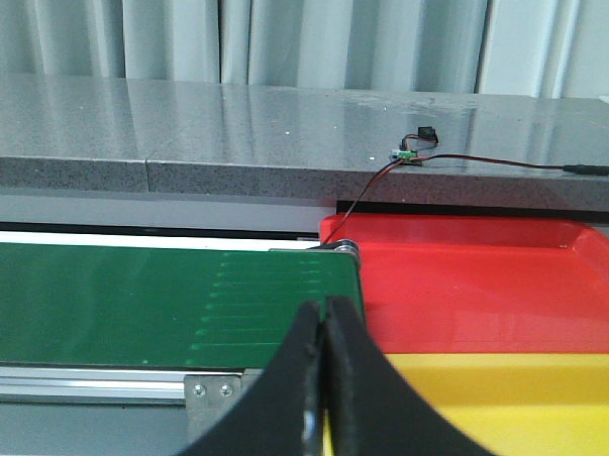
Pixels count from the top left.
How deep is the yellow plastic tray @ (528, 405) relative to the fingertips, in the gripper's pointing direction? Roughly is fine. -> 19 centimetres.
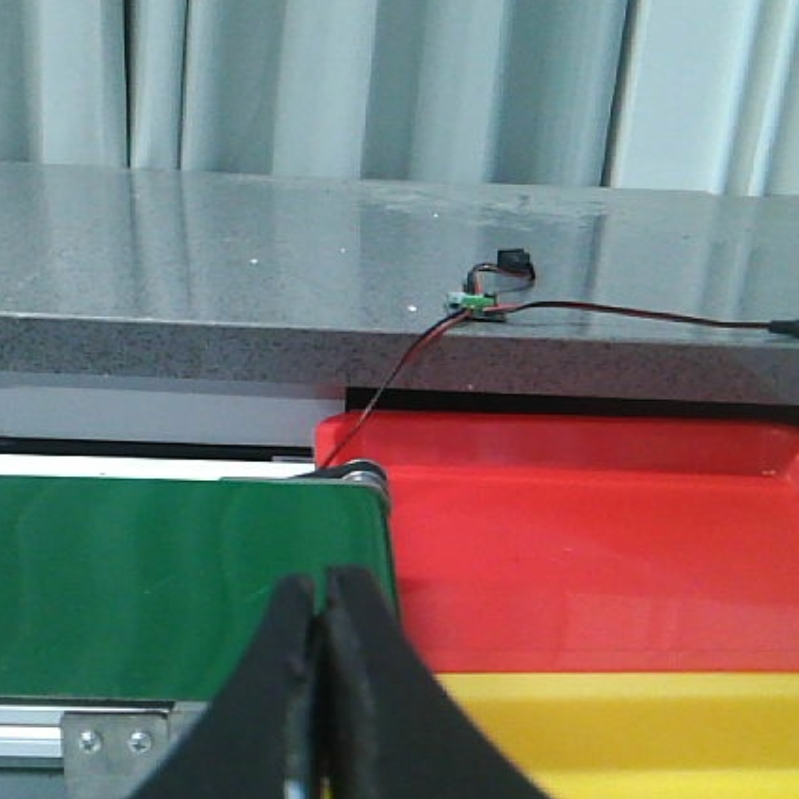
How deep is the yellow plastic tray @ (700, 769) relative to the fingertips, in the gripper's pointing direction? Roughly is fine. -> 19 centimetres.
